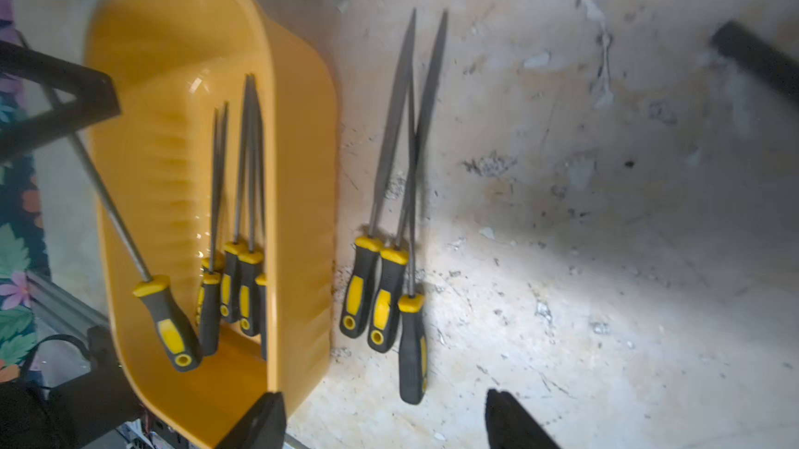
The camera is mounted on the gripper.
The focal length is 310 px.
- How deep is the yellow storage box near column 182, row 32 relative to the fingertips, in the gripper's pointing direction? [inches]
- The axial distance from the jaws to the yellow storage box near column 182, row 32 is 6.4 inches.
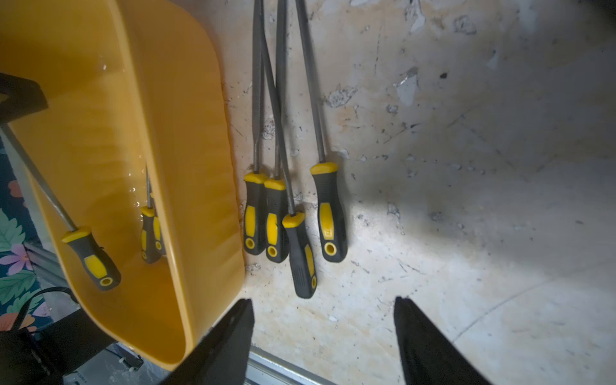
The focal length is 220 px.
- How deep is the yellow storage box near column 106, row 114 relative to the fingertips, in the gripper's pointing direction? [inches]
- The axial distance from the jaws to the yellow storage box near column 106, row 114 is 5.6 inches.
